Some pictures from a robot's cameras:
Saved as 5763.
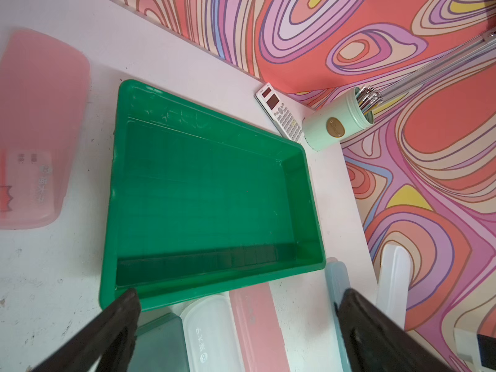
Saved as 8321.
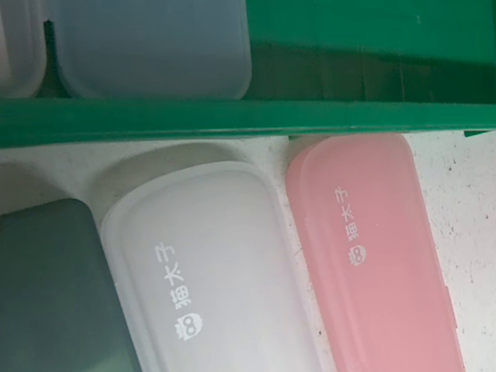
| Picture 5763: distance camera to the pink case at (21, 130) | 8.1 inches |
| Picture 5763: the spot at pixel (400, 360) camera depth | 2.5 inches |
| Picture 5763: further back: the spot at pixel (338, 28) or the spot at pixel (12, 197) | The spot at pixel (338, 28) |
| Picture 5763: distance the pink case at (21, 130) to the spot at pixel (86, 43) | 6.2 inches |
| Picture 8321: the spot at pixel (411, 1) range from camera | 11.2 inches |
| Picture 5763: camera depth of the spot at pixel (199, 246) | 12.3 inches |
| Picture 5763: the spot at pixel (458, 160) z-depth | 23.4 inches |
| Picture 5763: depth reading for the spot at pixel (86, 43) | 11.2 inches |
